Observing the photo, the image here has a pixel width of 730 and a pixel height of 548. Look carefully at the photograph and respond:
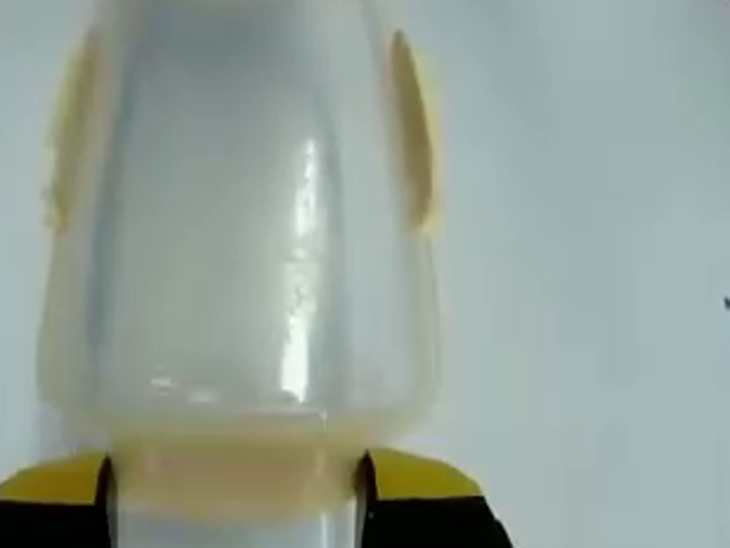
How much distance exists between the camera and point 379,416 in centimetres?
20.2

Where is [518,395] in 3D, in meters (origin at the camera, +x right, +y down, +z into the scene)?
(0.080, 0.062, 0.243)

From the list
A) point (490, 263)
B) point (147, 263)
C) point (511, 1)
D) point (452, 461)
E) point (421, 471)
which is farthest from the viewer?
point (511, 1)

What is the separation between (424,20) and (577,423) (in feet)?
0.860

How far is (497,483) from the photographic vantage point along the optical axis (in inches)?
8.93

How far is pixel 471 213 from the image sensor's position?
0.863ft

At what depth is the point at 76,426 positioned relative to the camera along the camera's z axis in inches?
6.51

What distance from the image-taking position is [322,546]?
19.3 cm

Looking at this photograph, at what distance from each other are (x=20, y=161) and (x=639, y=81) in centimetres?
46.6

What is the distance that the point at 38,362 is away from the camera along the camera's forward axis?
17.1cm

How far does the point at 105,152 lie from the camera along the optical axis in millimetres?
202

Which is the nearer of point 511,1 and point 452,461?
point 452,461

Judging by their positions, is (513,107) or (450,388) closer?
(450,388)

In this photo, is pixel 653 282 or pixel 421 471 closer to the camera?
pixel 421 471

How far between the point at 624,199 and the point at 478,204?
13.2 cm

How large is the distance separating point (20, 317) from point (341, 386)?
13.8 cm

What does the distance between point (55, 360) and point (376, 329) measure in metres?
0.133

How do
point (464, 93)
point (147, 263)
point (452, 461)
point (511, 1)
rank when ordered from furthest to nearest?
point (511, 1), point (464, 93), point (452, 461), point (147, 263)

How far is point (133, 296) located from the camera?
17.4 centimetres

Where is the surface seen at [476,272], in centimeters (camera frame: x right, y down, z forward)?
(5.7, 0.0, 25.3)

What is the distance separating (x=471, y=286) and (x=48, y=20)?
0.276 metres

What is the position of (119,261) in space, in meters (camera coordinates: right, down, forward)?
(-0.094, -0.004, 0.176)

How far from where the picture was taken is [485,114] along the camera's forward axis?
29.0 centimetres
